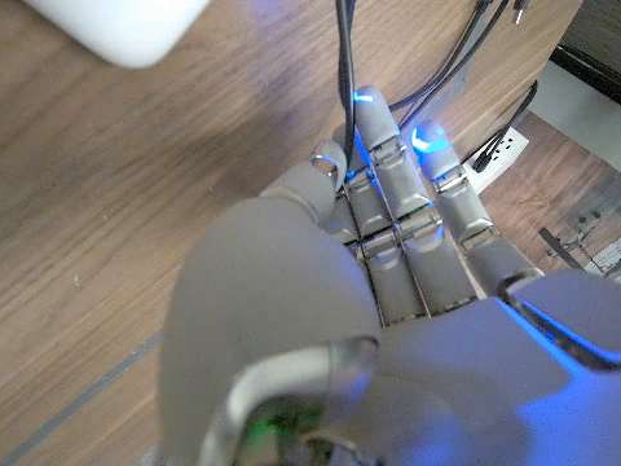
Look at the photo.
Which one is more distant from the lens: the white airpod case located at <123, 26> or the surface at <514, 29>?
The surface at <514, 29> is the farther one.
